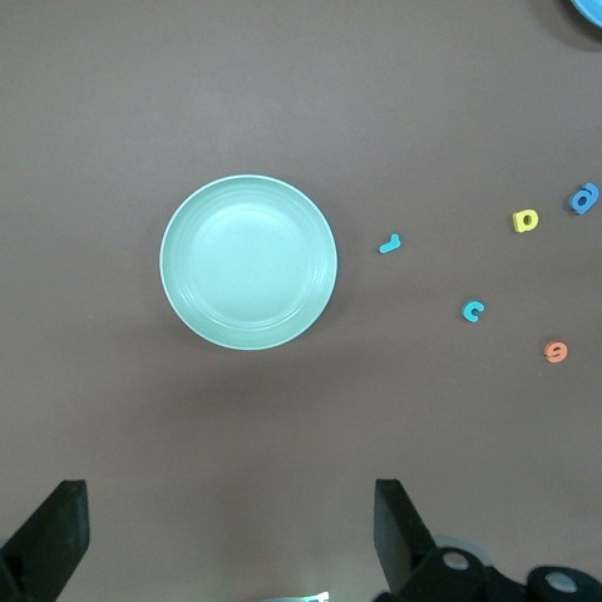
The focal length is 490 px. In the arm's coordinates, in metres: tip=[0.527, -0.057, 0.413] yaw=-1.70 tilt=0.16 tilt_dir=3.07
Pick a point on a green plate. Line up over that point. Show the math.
Green plate: pixel (247, 256)
Going straight down, the gripper lands at: (251, 274)
Offset right in the image ≈ -0.004 m
Offset up in the image ≈ 0.021 m
Image right, in the arm's axes = (cos(yaw), sin(yaw)) = (cos(-1.70), sin(-1.70)) = (-0.129, -0.992)
Image up, in the arm's axes = (-sin(yaw), cos(yaw)) = (0.992, -0.129)
Move = offset right · image right + offset up · image up = -0.004 · (-0.129, -0.992) + 0.021 · (0.992, -0.129) = (0.021, 0.001) m
New position = tip + move = (0.527, -0.057) + (0.021, 0.001) = (0.548, -0.056) m
Length of the move = √(0.021² + 0.001²) = 0.021 m
Already lined up (within 0.02 m)? 0.021 ≥ 0.02, so no
